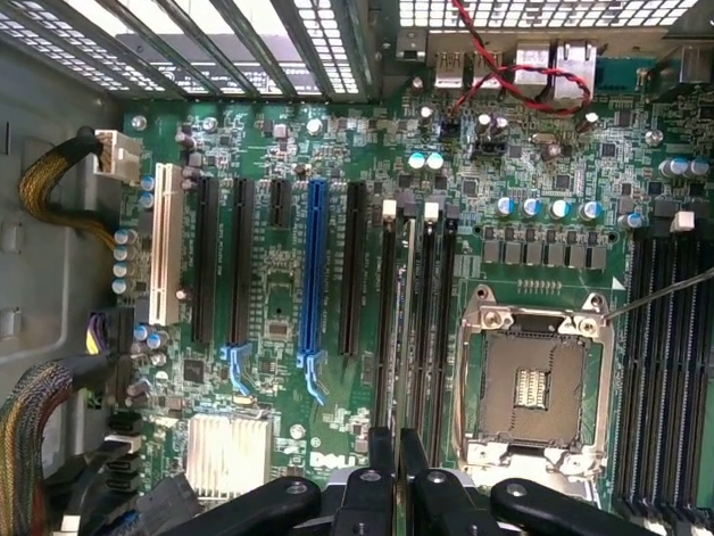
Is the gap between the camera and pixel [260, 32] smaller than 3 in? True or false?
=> false
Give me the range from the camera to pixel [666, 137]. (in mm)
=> It's roughly 219 mm from the lens.
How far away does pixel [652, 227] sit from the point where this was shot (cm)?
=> It's about 20.4 cm away.
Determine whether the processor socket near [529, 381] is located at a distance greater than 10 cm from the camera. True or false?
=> true
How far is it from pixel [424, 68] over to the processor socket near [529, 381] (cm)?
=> 16.9 cm or so.
